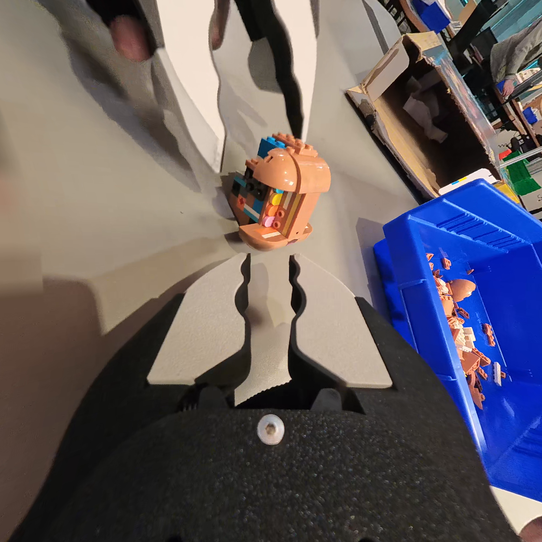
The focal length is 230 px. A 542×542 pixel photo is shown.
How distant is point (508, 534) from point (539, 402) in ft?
1.18

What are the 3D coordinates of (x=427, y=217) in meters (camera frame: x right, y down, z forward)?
(0.147, -0.050, 0.215)

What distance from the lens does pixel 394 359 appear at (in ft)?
0.23

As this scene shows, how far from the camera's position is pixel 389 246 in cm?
22.0

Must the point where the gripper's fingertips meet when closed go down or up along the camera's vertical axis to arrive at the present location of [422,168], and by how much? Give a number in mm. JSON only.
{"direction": "up", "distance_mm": 174}

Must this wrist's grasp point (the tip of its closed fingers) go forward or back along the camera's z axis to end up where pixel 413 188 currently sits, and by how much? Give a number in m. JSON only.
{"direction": "forward", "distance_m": 0.225}

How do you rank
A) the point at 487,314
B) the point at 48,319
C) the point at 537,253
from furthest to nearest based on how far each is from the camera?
1. the point at 487,314
2. the point at 537,253
3. the point at 48,319

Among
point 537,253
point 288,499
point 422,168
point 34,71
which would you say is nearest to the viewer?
point 288,499

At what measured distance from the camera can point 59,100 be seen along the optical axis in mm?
131

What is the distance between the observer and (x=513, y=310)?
13.39 inches

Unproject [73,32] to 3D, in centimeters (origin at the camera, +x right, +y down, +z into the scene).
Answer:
(-12.8, -15.5, 14.8)

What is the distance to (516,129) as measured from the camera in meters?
3.23

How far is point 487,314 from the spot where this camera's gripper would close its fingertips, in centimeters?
41.6

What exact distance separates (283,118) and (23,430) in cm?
29.2

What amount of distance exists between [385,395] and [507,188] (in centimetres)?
183.0

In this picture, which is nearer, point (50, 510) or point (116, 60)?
point (50, 510)

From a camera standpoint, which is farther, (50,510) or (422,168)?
(422,168)

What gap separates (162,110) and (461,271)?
0.45m

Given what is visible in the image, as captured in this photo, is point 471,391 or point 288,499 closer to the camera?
point 288,499

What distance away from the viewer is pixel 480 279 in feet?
1.23

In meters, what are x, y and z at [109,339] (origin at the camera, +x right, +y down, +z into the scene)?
(-0.079, 0.033, 0.111)

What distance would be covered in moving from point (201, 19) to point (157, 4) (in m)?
0.02

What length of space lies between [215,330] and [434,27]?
2883mm

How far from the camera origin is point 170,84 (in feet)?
0.34

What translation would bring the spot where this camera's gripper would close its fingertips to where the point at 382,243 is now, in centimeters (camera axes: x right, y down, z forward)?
(12.0, -2.0, 9.8)

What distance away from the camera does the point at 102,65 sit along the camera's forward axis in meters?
0.15

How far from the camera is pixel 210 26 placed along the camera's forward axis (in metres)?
0.10
